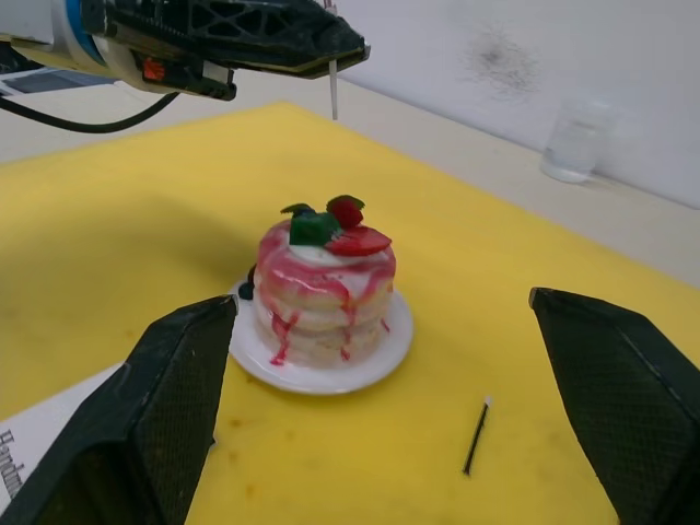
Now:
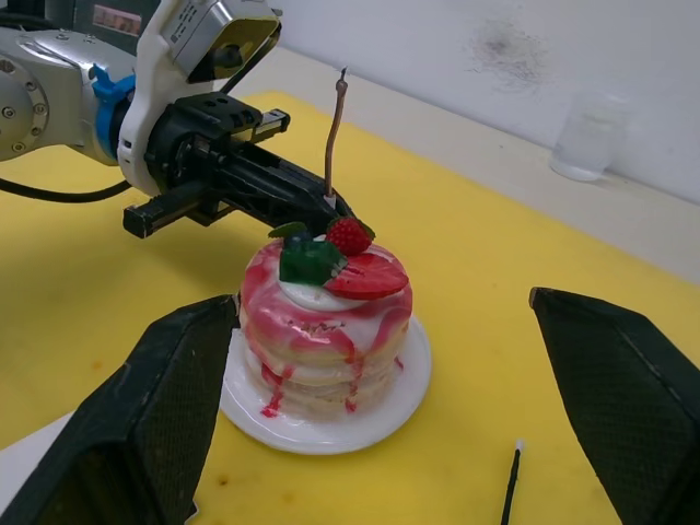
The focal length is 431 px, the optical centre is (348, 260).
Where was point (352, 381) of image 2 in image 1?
[347, 327]
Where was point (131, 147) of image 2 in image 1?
moved
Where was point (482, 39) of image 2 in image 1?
[477, 51]
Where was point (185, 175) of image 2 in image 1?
moved
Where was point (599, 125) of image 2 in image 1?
[585, 129]
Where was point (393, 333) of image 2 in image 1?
[380, 287]
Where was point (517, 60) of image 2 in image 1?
[510, 70]
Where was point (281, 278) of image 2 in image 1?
[291, 242]
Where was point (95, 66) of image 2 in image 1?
moved
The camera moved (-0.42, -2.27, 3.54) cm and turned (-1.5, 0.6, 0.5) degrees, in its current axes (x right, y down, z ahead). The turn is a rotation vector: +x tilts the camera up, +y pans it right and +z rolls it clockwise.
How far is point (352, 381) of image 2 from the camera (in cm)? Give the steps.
In image 1: (347, 327)
Lens distortion: small
Corrected for the turn = (347, 327) rotated by (1.5, -0.6, -0.5) degrees = (343, 316)
Shift in y = 316 - 381 = -65 px
Pixels from centre = 316 - 260 = 56 px
Depth = (focal length × move down - pixels from centre × move ahead) / shift = (431 × (-2.27) - 56 × 3.54) / (-65) = (-978.37 - 198.24) / (-65) = -1176.61 / (-65) = 18.1 cm
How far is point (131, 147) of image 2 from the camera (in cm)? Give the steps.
In image 1: it moved, so can't triangulate
Estimated depth ≈ 21.1 cm
